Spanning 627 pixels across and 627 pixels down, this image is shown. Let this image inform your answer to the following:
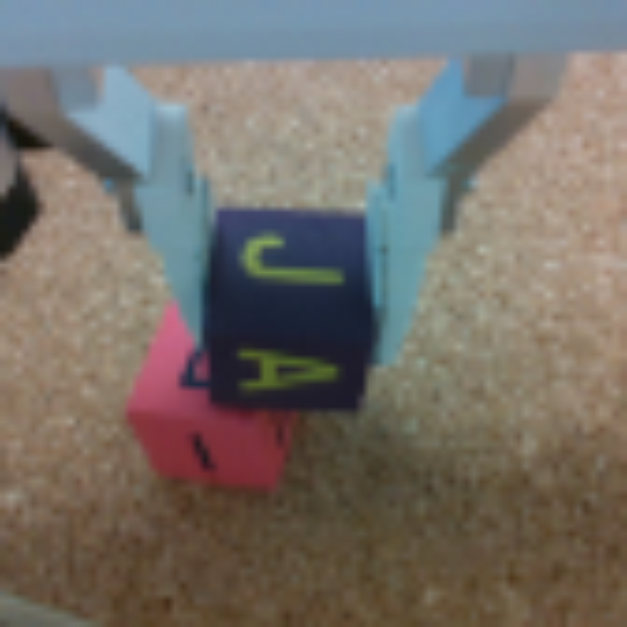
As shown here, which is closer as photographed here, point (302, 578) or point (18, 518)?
point (302, 578)

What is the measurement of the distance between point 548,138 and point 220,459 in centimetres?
17.1

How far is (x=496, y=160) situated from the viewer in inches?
11.12

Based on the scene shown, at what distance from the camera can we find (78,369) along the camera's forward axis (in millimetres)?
244

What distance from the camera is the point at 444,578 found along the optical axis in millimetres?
190

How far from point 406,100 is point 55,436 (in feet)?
0.598

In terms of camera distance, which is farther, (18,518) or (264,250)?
(18,518)

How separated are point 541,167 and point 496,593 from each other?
15.3 cm

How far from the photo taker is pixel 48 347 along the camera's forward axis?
252mm

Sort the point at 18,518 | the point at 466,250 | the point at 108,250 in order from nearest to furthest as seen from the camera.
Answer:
the point at 18,518, the point at 466,250, the point at 108,250

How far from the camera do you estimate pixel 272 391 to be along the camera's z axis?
190 millimetres

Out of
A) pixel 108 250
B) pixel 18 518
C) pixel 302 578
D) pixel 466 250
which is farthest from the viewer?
pixel 108 250

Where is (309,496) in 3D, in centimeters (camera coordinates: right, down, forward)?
(-0.3, 4.8, 20.8)

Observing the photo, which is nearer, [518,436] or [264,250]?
[264,250]

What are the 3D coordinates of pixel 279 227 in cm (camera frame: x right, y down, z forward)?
(-1.0, -2.1, 18.5)

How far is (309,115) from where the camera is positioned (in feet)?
1.023

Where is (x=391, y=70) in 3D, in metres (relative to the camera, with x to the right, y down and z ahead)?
(0.029, -0.101, 0.324)

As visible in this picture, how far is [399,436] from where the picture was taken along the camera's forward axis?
8.50 inches

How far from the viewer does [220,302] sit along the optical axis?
0.567ft

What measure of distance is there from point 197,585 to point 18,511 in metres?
0.057

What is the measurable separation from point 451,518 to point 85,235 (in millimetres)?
165

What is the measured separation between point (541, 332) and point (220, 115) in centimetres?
16.2

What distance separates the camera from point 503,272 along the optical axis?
249 mm
